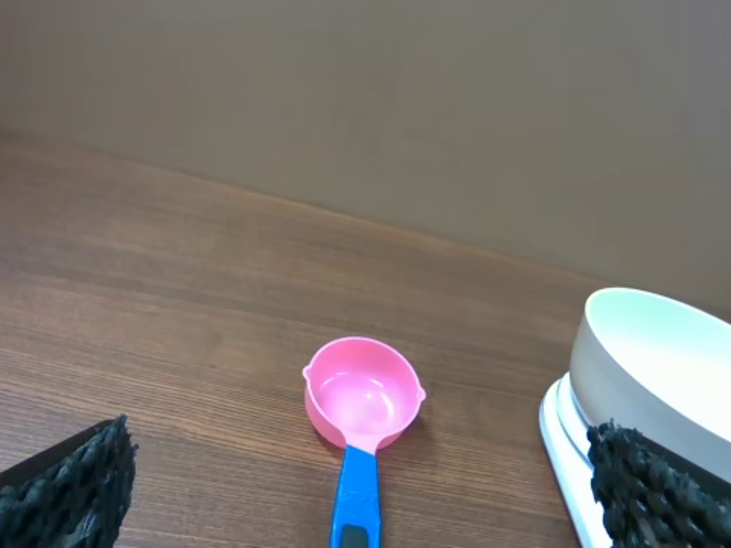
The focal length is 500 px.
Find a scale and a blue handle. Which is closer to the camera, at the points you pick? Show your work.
Scale: pixel (564, 425), depth ≈ 33.5 cm
Blue handle: pixel (358, 493), depth ≈ 25.6 cm
Depths: 25.6 < 33.5
Answer: blue handle
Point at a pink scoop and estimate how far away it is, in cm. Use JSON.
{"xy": [364, 393], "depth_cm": 33.4}
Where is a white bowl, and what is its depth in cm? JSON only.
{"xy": [675, 375], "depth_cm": 38.2}
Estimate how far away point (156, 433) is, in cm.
28.2
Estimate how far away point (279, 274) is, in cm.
46.1
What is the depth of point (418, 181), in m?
0.604
